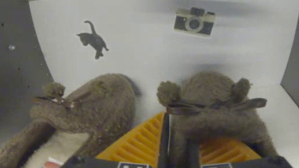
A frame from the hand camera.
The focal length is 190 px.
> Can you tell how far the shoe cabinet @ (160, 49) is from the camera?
20.4 centimeters
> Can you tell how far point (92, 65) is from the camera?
23.2 centimeters
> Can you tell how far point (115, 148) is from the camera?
11.5 centimeters
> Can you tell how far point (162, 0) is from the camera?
16.5 centimeters
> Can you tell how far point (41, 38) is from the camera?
21.4 centimeters
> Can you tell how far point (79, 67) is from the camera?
23.7 centimeters
